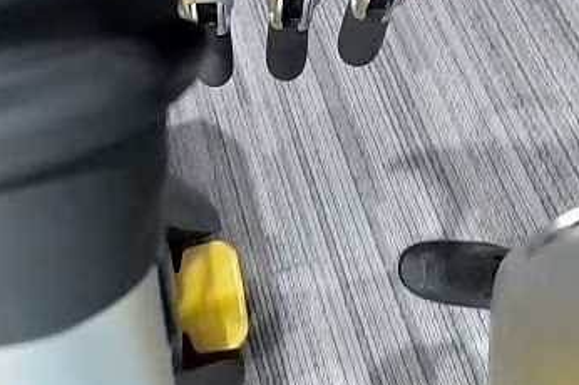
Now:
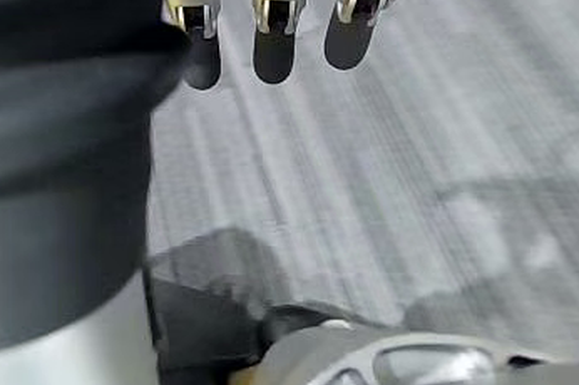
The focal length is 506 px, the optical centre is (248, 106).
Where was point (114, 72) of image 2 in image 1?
on the gripper
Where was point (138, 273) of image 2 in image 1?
on the gripper
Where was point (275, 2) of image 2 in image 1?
on the gripper
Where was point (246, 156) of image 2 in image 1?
hidden
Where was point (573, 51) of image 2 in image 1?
out of view
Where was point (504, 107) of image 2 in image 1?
out of view
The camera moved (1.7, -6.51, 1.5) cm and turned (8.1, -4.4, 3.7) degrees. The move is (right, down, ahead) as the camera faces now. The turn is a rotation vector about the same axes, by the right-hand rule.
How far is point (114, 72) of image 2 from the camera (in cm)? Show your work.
Same point in image 1: it moves with the camera, so can't triangulate
Depth by eye ≈ 5.6 cm
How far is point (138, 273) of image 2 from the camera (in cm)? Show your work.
Same point in image 1: it moves with the camera, so can't triangulate
Depth by eye ≈ 6.9 cm
